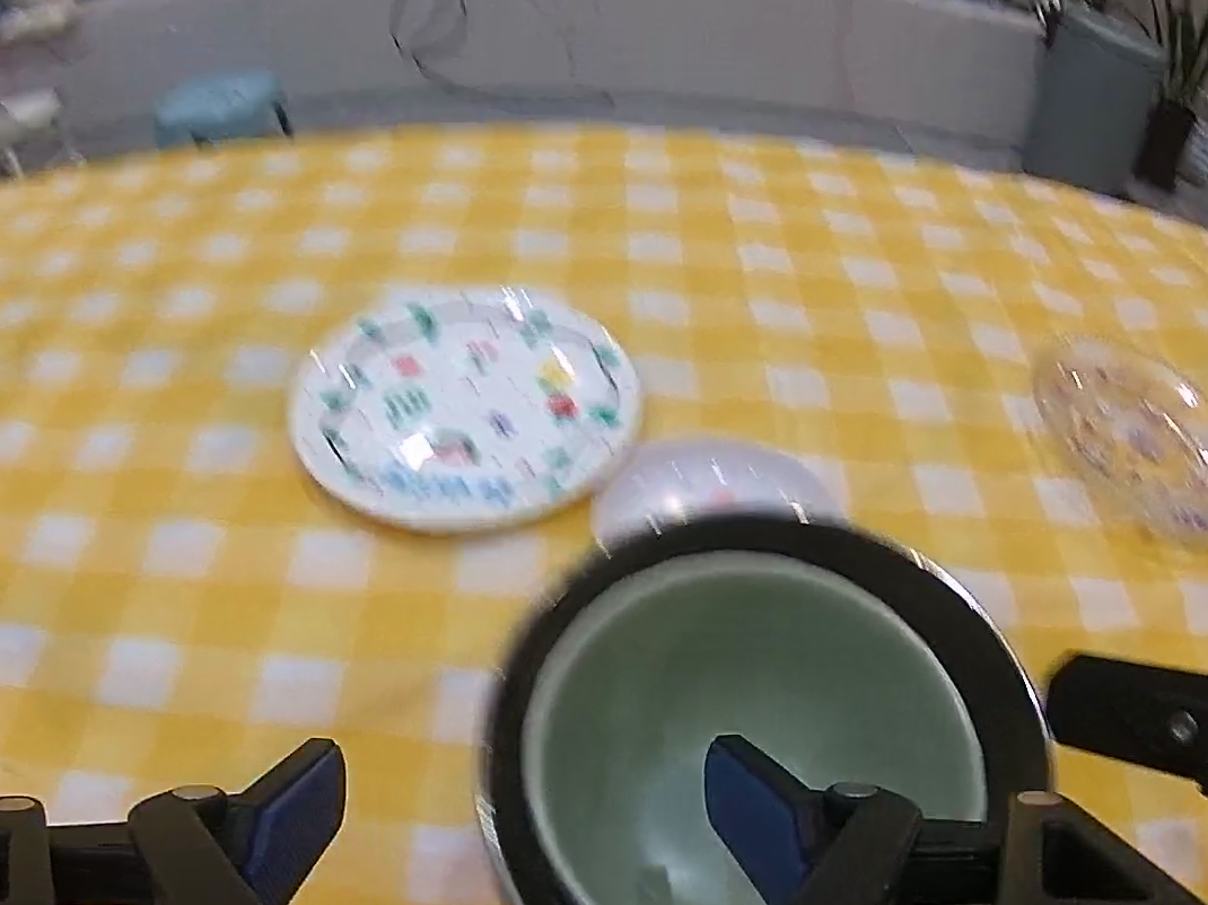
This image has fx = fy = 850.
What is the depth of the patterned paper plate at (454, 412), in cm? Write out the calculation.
Actual size ≈ 15.2 cm
Edge pixels: (290, 428), (640, 394)
Size in pixels = √((640 - 290)² + (428 - 394)²) = 352 px
Distance = focal length × actual size / size in pixels = 850 × 15.2 / 352 = 36.7 cm
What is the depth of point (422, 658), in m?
0.29
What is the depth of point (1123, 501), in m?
0.34
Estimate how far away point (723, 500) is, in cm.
32.8
